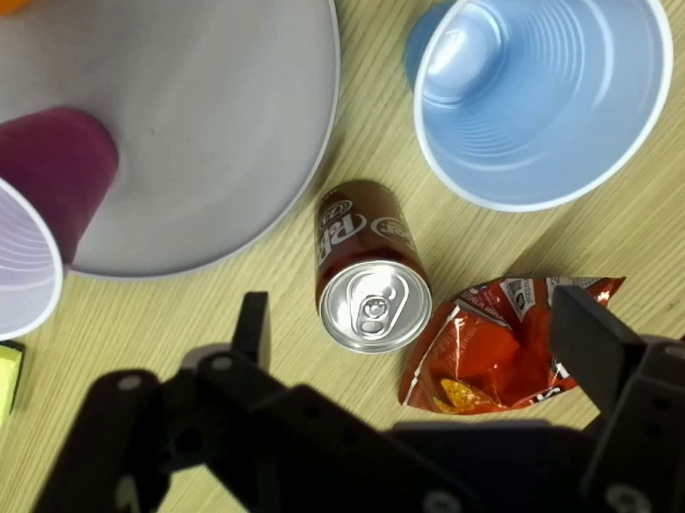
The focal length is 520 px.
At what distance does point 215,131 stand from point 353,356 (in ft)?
0.636

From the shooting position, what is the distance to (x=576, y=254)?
0.365m

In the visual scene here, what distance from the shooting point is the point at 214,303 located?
14.53 inches

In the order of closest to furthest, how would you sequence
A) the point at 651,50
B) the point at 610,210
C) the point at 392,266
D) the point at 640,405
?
the point at 640,405, the point at 651,50, the point at 392,266, the point at 610,210

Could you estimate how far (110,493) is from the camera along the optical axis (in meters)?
0.079

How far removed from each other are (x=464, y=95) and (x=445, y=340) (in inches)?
5.98

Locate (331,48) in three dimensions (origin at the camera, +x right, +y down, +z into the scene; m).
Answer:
(-0.006, -0.116, 0.291)

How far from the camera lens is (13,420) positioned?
411 mm

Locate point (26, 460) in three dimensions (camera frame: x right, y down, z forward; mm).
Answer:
(-271, 176, 433)

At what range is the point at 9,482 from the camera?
44.5cm

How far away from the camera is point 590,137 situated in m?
0.226

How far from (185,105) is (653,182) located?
29.4cm

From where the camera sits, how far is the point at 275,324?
14.99 inches

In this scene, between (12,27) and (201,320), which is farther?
(201,320)

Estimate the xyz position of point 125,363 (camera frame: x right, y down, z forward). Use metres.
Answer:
(-0.166, 0.082, 0.390)

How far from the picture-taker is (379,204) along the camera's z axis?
29.4cm

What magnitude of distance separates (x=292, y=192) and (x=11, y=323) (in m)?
0.169

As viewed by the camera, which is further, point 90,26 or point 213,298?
point 213,298

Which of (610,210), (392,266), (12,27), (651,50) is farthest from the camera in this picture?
(610,210)

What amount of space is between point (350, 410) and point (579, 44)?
298mm

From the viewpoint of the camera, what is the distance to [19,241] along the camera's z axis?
0.255 metres

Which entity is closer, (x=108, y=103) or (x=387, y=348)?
(x=387, y=348)

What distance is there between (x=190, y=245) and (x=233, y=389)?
0.251 meters
